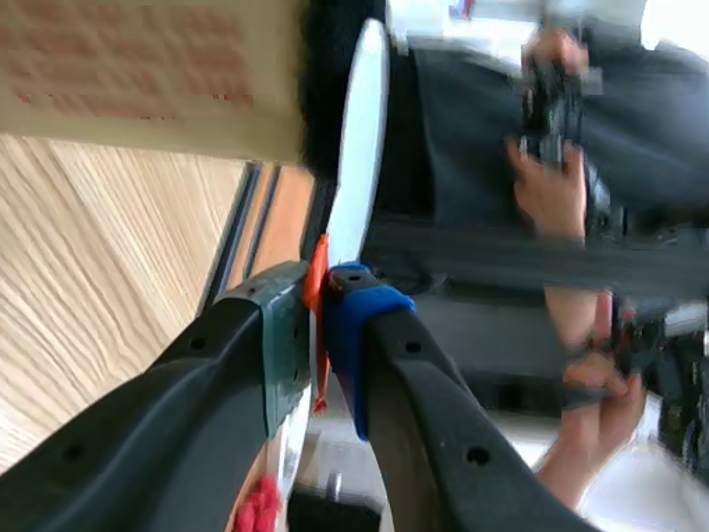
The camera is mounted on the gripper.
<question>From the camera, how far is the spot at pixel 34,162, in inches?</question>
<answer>It's 7.4 in away.</answer>
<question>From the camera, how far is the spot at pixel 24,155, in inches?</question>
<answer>It's 7.2 in away.</answer>
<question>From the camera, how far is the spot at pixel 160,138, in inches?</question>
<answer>It's 6.2 in away.</answer>
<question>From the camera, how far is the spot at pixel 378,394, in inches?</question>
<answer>It's 3.5 in away.</answer>
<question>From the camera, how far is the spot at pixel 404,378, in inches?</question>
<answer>It's 3.0 in away.</answer>
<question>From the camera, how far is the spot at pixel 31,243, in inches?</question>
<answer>It's 7.5 in away.</answer>
